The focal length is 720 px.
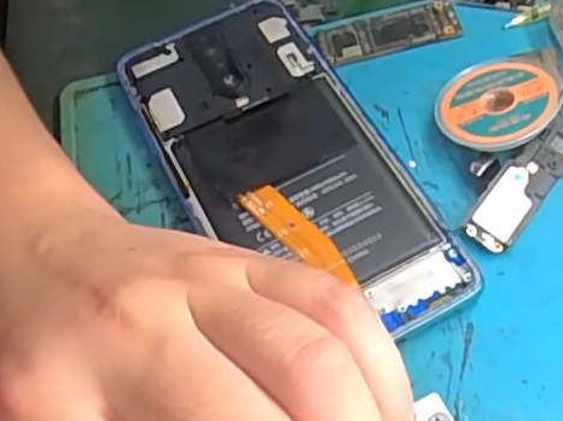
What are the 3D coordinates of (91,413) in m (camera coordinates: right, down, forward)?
(-0.036, 0.039, 0.142)

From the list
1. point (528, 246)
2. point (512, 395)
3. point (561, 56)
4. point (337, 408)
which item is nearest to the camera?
point (337, 408)

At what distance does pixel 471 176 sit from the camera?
0.25 m

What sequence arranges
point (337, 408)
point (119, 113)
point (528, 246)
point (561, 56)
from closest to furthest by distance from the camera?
point (337, 408), point (528, 246), point (561, 56), point (119, 113)

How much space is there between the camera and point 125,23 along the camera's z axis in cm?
33.1

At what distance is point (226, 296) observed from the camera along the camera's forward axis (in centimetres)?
15.9

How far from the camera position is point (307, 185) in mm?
253

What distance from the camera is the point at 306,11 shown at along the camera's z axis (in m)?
0.31

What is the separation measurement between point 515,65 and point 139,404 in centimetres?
19.0

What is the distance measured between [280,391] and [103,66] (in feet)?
0.70

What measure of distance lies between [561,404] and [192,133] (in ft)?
0.53

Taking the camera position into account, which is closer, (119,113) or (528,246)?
(528,246)

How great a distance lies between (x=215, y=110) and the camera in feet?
0.92

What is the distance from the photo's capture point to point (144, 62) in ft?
0.97

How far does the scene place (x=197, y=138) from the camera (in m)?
0.28

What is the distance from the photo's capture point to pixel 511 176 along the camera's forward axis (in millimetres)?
241

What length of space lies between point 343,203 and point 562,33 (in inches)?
4.43

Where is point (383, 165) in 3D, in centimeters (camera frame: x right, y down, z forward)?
(3.7, -1.6, 25.3)

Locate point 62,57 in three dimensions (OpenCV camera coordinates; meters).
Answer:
(-0.095, -0.067, 0.330)

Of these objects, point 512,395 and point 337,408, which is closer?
point 337,408

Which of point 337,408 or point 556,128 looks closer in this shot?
point 337,408

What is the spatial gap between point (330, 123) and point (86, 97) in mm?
107

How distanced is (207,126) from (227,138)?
1.1 cm
